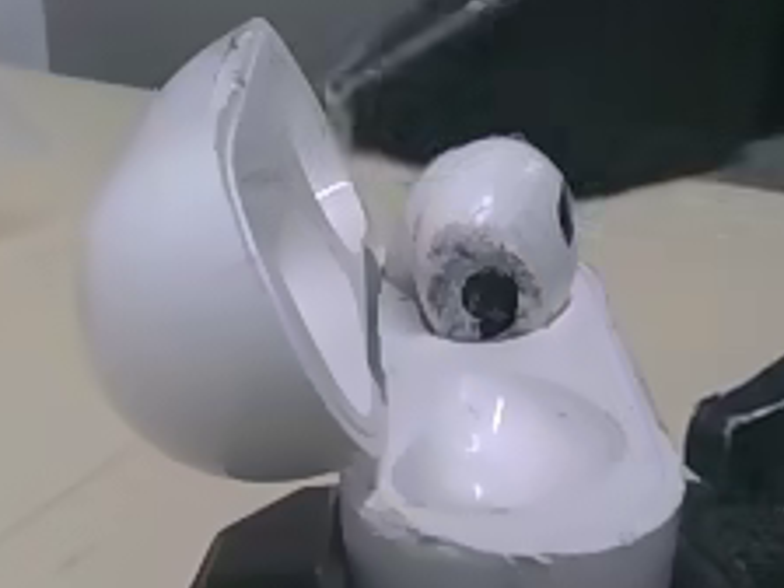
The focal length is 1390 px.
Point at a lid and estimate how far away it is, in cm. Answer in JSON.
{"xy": [229, 274], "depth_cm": 7.8}
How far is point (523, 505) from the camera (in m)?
0.075
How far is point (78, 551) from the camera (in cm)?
33.9
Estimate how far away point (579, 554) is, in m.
0.074
